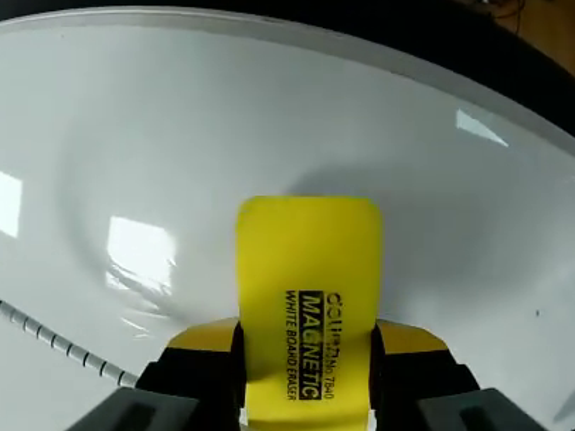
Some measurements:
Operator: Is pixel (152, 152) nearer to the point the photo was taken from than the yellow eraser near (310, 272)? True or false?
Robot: false
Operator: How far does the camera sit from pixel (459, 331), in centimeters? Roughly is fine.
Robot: 15 centimeters
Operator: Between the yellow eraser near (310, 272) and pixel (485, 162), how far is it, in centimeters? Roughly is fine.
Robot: 13 centimeters
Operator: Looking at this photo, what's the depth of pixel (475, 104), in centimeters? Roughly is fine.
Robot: 15 centimeters
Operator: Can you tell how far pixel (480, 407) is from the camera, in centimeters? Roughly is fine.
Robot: 5 centimeters
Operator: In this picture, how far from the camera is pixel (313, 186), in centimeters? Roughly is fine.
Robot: 15 centimeters
